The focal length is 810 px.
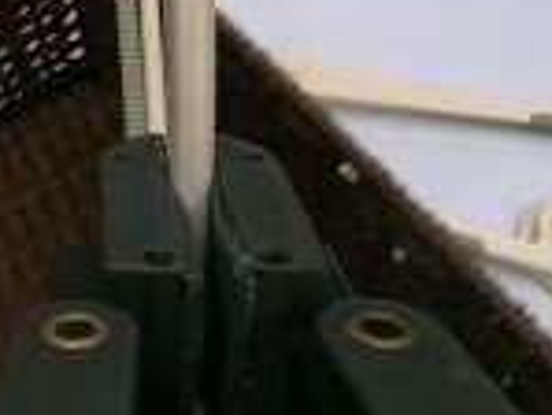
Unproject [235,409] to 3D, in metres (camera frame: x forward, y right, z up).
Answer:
(0.084, -0.005, -0.021)

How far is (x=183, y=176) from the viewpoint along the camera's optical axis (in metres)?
0.09

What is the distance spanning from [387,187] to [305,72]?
19.5 cm

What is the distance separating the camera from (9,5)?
0.34m

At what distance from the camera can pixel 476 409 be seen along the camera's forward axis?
68mm

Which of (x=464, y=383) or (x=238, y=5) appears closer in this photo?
(x=464, y=383)

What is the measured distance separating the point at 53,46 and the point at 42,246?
0.10m

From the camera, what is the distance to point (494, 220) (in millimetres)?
381

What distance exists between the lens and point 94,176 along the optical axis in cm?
36.9

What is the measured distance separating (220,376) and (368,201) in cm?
16.1

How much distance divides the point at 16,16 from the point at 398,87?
7.47 inches

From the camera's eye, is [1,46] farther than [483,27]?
No

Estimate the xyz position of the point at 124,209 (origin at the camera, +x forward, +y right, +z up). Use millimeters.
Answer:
(88, -17, 0)

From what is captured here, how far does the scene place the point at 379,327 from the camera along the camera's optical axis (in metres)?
0.08

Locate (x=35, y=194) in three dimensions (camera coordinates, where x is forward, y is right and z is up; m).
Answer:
(0.360, -0.111, 0.006)

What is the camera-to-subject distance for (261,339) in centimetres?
8.2

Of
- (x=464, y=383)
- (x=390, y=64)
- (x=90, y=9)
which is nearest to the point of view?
(x=464, y=383)

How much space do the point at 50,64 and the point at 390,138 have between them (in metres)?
0.17

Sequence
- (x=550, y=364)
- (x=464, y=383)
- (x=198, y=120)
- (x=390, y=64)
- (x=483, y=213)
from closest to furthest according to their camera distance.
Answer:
(x=464, y=383) → (x=198, y=120) → (x=550, y=364) → (x=483, y=213) → (x=390, y=64)

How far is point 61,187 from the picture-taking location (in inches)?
14.31

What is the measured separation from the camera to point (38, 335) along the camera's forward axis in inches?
2.75

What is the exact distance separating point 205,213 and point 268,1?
1.212 ft

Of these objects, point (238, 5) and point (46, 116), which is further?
point (238, 5)
